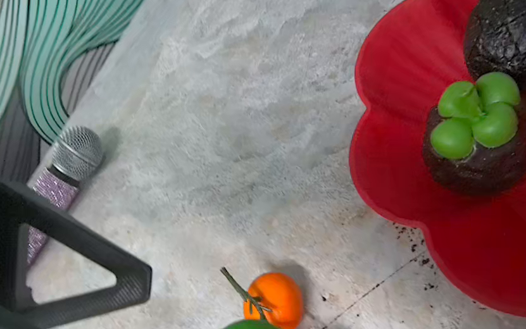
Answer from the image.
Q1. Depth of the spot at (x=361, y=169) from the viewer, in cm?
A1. 26.7 centimetres

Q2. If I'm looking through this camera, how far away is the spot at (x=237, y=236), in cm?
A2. 35.1 centimetres

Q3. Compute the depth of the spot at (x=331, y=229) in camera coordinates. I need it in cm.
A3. 31.2 centimetres

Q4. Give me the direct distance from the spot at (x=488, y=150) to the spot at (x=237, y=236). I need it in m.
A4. 0.193 metres

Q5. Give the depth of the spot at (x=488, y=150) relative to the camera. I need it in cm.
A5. 23.2 centimetres

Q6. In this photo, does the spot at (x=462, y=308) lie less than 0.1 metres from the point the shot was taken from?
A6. no

